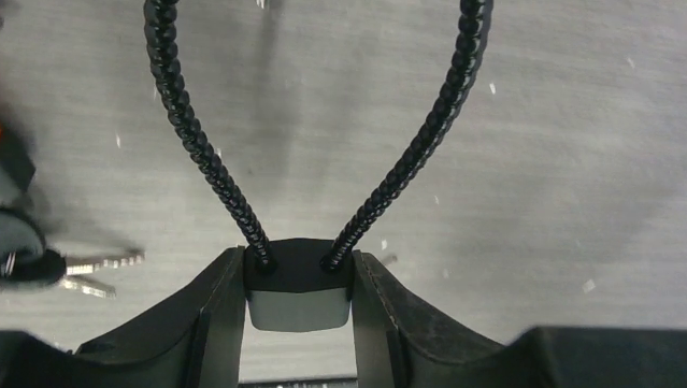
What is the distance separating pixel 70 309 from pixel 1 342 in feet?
0.67

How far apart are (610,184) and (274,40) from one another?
0.609 feet

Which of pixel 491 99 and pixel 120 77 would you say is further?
pixel 491 99

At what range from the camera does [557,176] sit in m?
0.23

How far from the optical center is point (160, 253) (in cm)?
19.4

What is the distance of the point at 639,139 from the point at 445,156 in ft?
0.31

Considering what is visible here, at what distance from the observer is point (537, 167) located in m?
0.22

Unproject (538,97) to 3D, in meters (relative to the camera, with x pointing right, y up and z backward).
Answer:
(0.076, 0.038, -0.190)

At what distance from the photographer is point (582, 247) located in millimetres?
275

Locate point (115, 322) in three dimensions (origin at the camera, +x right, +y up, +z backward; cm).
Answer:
(-11.2, -6.3, -21.7)

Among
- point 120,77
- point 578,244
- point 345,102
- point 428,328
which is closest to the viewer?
point 428,328

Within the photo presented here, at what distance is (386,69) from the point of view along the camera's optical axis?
164mm

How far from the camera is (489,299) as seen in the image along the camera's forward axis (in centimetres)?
28.8

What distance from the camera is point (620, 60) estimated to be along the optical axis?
7.45 inches

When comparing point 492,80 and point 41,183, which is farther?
point 492,80

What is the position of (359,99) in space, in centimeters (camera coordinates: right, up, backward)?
(0.5, 3.4, -16.9)

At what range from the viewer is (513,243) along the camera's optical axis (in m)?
0.25

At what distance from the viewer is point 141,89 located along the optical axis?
0.14m

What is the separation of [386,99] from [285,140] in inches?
1.57

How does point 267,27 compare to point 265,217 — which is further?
point 265,217

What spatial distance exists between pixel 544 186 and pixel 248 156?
142 mm

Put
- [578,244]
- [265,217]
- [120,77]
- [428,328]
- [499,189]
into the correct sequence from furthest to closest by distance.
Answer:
1. [578,244]
2. [499,189]
3. [265,217]
4. [120,77]
5. [428,328]

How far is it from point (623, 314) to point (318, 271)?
0.30 metres
